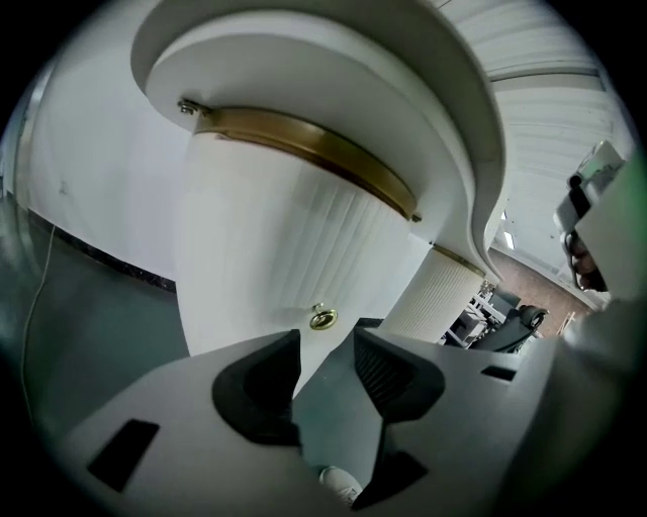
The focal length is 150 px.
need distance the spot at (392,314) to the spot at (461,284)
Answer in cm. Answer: 34.1 centimeters
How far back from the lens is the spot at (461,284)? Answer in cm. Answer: 45.4 centimeters
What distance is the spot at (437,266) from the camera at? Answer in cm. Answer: 52.4 centimeters
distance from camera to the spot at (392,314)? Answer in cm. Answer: 68.0 centimeters
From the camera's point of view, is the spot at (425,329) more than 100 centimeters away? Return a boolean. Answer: False
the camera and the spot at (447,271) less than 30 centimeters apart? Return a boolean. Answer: False
